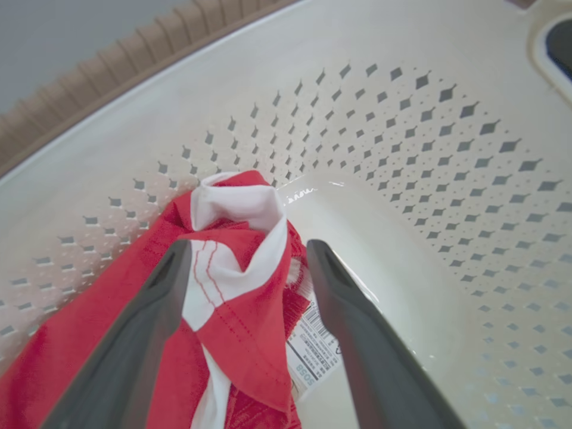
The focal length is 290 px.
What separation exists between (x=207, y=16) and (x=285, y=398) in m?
0.15

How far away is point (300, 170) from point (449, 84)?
0.11 meters

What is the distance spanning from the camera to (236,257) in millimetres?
124

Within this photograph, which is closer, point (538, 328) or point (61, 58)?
point (538, 328)

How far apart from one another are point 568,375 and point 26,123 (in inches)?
10.05

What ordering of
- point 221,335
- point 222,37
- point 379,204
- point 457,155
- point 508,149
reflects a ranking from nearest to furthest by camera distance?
point 222,37 < point 221,335 < point 508,149 < point 457,155 < point 379,204

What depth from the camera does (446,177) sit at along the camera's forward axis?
181 millimetres

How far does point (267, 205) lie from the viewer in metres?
0.14

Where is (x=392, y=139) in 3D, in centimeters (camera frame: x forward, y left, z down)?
(18.8, -6.6, -4.6)

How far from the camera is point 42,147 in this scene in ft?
0.26

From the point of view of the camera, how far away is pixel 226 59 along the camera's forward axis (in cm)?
10.1

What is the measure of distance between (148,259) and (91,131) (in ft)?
0.24

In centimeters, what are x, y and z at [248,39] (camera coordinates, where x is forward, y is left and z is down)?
(10.0, 1.3, -6.1)

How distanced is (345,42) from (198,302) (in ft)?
0.42

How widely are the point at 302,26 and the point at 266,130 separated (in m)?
0.05

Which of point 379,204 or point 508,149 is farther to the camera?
point 379,204

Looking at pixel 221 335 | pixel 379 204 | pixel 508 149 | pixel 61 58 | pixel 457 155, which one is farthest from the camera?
pixel 61 58

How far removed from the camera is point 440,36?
0.13 metres

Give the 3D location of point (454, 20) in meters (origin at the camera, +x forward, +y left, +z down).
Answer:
(0.122, -0.067, -0.078)

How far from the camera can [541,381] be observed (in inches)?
6.24

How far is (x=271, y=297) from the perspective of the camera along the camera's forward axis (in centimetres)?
13.0

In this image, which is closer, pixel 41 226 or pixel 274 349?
pixel 41 226

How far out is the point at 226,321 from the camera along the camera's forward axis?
0.12 meters
